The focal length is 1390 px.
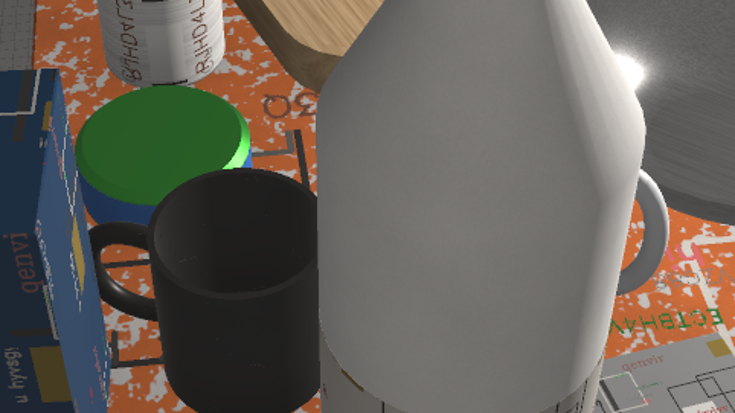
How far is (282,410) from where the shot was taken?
1.930 ft

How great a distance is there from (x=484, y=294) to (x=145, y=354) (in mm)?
286

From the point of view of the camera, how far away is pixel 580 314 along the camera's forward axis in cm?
38.1

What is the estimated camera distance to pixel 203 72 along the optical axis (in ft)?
2.430

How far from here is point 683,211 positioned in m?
0.639

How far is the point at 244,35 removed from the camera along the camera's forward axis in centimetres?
77.7

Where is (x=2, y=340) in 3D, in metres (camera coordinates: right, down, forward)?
(-0.124, 0.046, 0.468)

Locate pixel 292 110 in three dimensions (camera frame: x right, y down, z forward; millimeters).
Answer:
(-40, -51, 731)

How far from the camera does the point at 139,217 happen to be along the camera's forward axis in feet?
2.110

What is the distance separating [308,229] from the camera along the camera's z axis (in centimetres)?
58.7

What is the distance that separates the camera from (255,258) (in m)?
0.620

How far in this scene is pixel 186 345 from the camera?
0.562 m

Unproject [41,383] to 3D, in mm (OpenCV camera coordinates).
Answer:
(-114, 62, 485)
